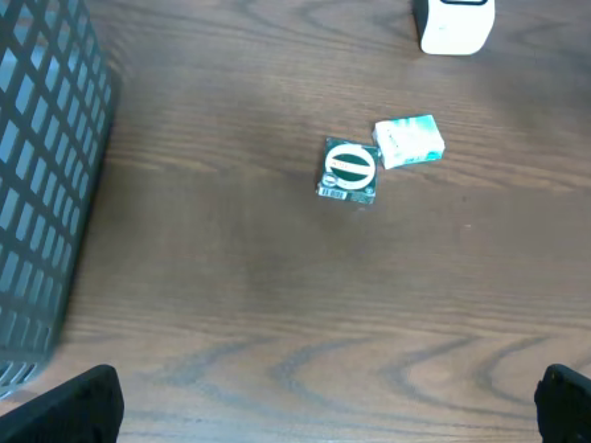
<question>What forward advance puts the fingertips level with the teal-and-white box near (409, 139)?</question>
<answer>approximately 42.2cm</answer>
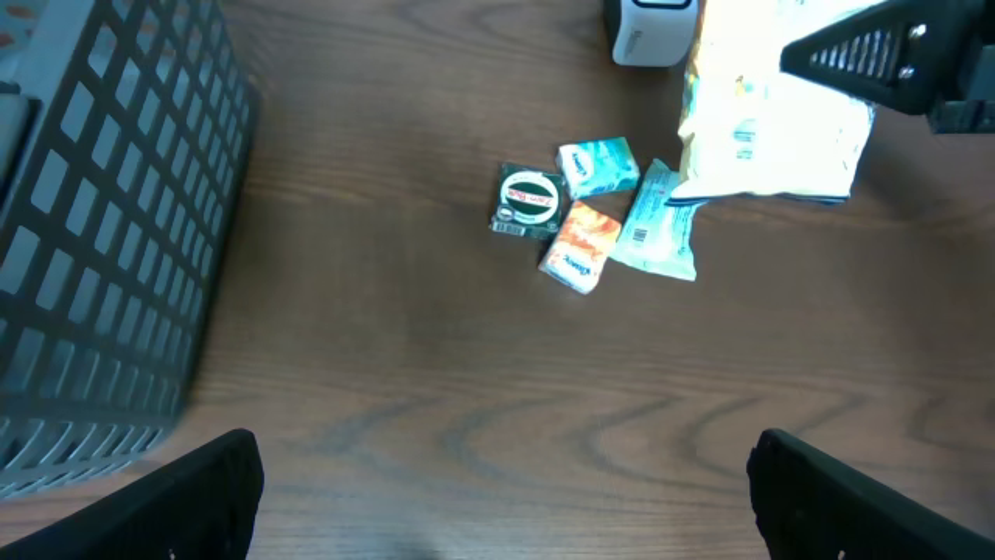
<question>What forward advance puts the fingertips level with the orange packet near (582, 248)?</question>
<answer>approximately 35.8cm</answer>
